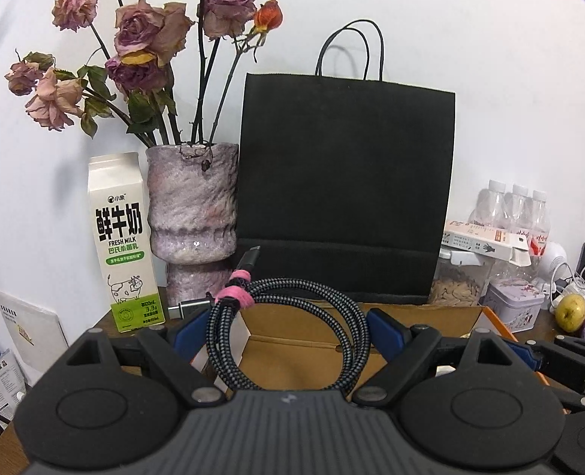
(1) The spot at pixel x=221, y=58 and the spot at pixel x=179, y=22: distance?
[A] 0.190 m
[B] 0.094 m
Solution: A
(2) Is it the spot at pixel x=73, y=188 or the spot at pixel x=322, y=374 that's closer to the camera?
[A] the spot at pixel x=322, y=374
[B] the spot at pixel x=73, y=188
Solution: A
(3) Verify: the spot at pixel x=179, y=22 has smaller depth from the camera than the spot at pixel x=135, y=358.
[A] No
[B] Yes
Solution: A
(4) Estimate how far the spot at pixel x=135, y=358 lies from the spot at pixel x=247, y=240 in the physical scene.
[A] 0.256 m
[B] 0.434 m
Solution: A
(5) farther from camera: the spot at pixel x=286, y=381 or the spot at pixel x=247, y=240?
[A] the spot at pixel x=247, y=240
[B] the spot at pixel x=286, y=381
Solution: A
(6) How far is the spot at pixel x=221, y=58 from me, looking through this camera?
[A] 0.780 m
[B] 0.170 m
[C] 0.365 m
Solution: C
